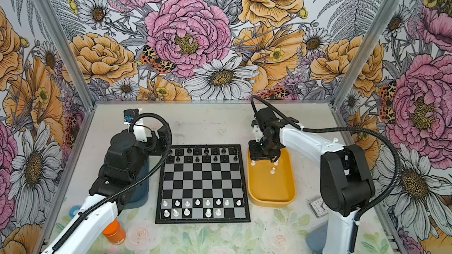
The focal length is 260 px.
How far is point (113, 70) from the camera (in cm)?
114.2
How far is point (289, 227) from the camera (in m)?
0.871
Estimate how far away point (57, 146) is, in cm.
100.8
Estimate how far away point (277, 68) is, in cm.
113.0
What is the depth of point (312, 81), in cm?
119.5
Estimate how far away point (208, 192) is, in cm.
92.6
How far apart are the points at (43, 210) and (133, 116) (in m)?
0.570
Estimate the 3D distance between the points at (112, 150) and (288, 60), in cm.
84.3
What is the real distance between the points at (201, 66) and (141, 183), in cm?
69.8
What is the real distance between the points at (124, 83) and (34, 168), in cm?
51.4
